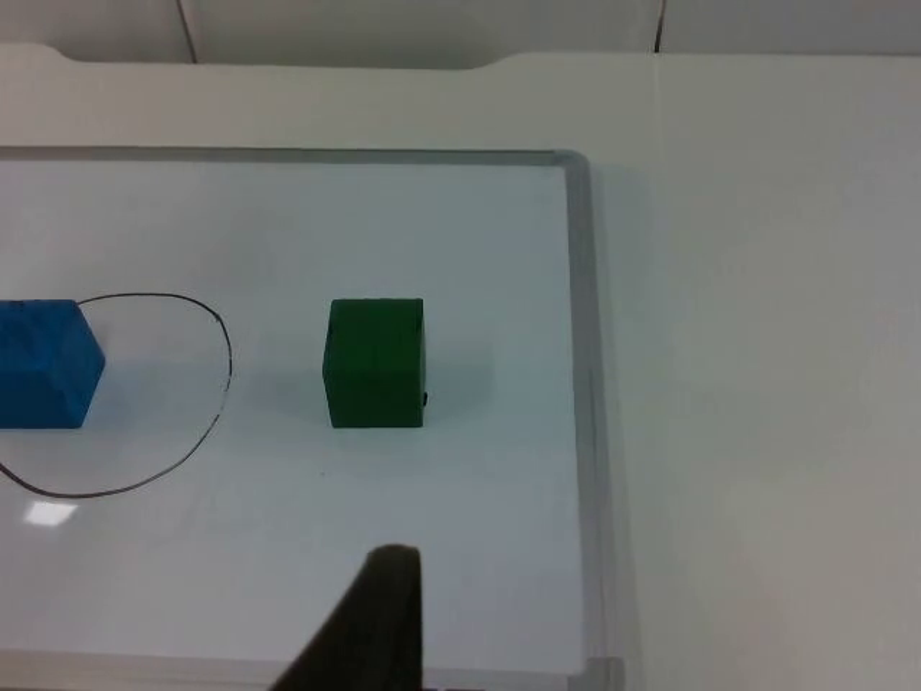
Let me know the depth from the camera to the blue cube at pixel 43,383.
I'd estimate 44.5 cm.
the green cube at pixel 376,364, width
5.1 cm wide.
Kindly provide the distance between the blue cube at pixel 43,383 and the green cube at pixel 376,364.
Best guess: 16.7 cm.
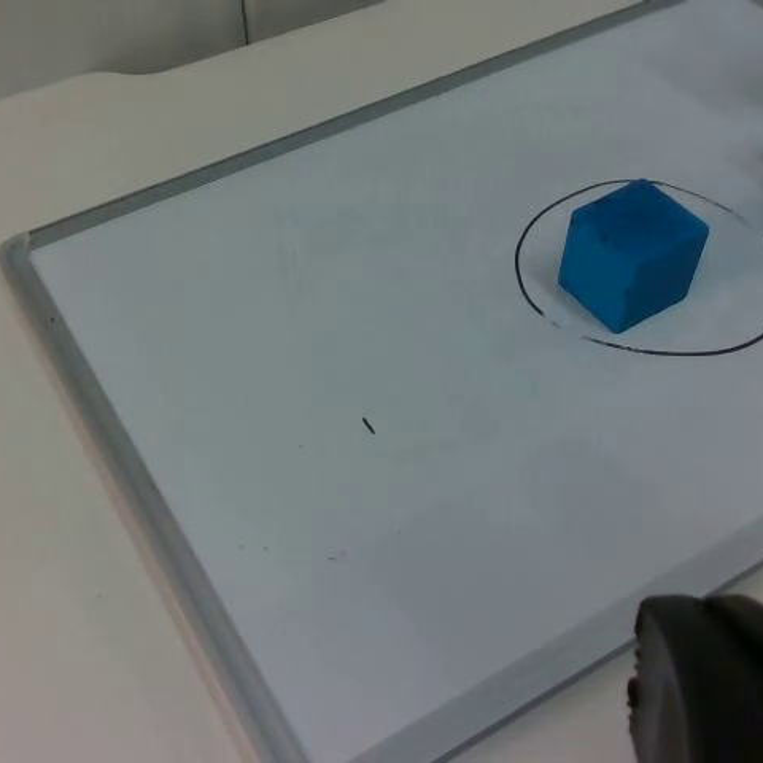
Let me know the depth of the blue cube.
I'd estimate 48.2 cm.
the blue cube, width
7.4 cm wide.
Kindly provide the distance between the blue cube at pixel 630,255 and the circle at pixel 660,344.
Best guess: 5.7 cm.
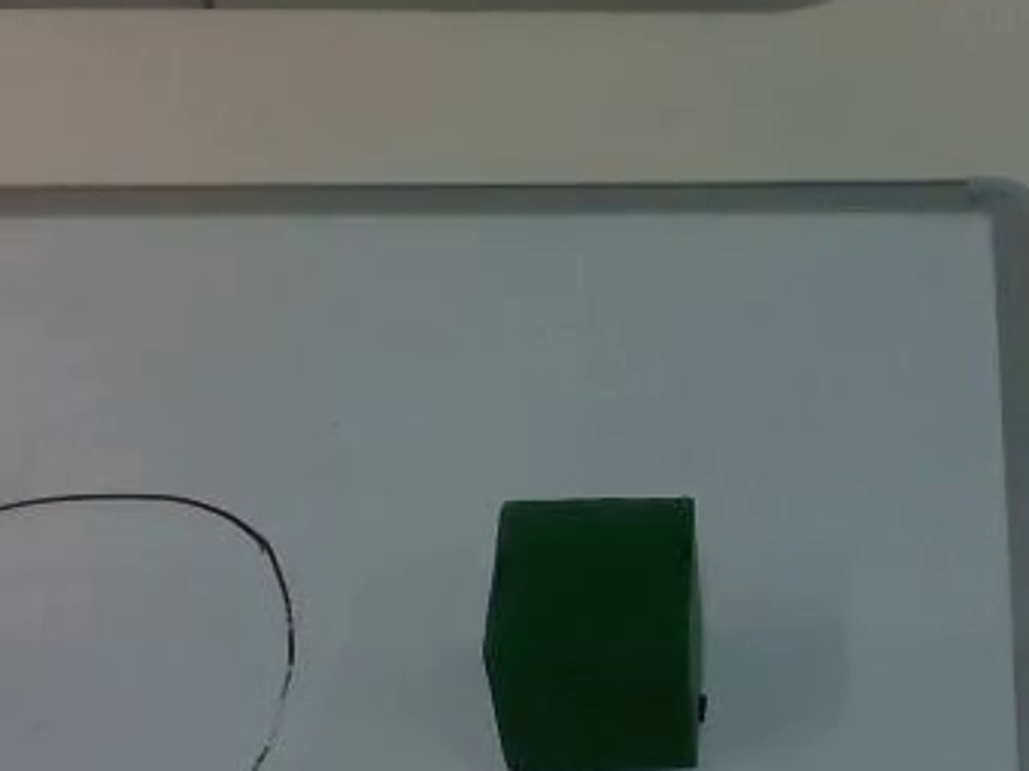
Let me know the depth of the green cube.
I'd estimate 43.9 cm.
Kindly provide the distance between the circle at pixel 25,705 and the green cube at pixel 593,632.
Best guess: 16.8 cm.
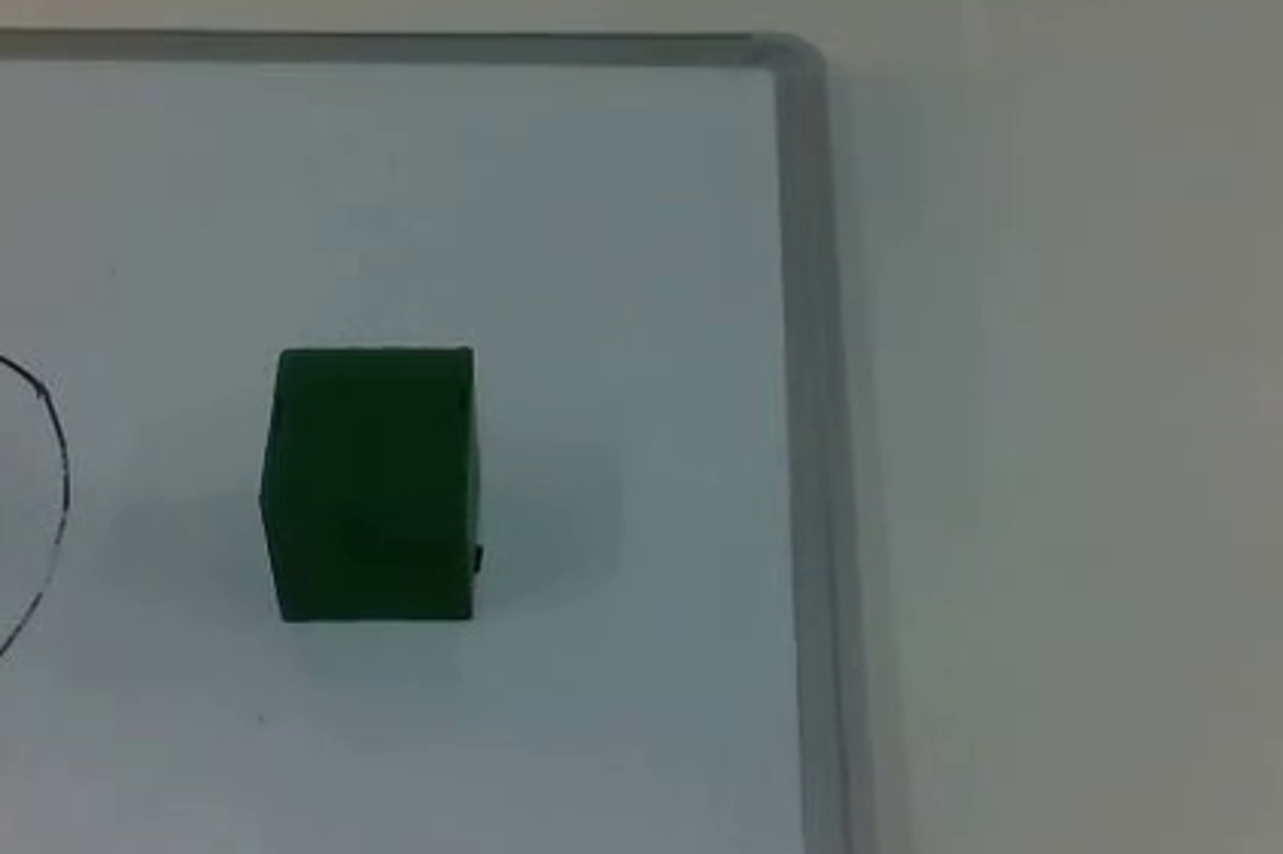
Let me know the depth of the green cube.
I'd estimate 43.8 cm.
